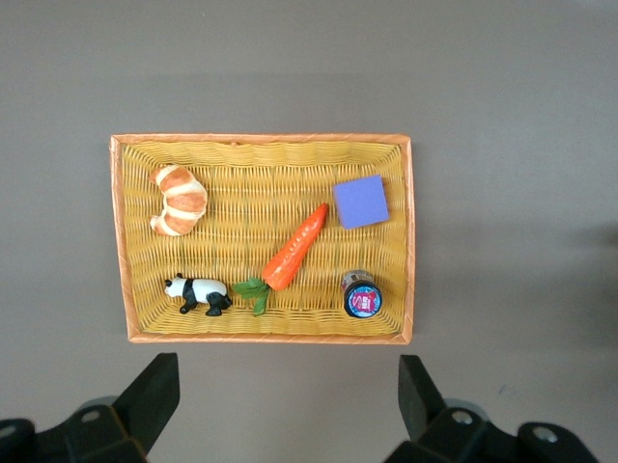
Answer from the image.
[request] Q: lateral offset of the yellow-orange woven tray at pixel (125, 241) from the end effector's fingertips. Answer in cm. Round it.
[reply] 24 centimeters left
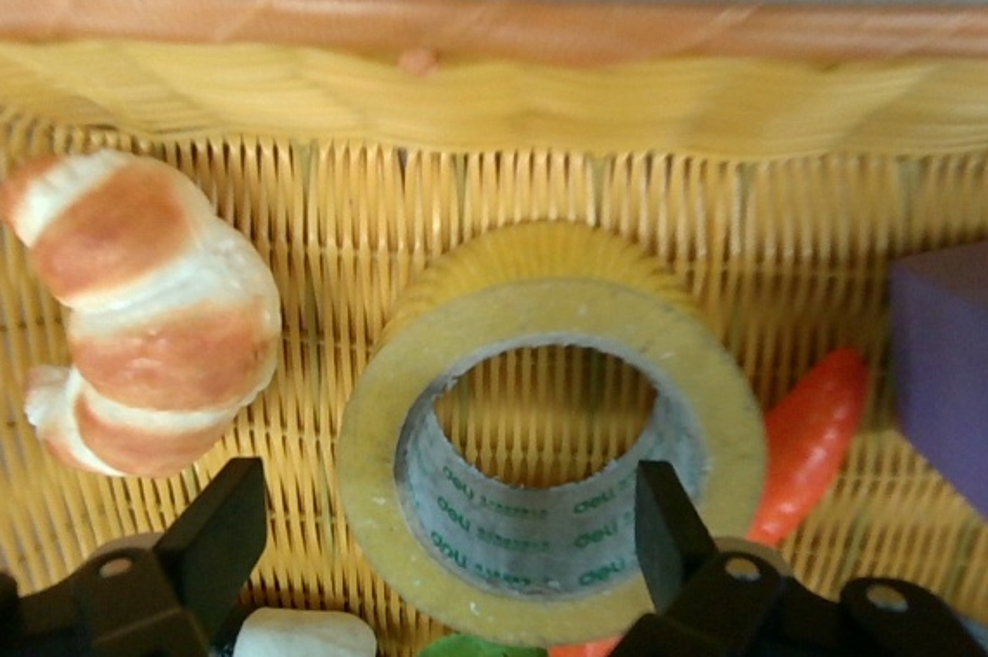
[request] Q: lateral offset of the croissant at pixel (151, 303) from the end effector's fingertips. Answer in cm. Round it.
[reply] 7 centimeters left
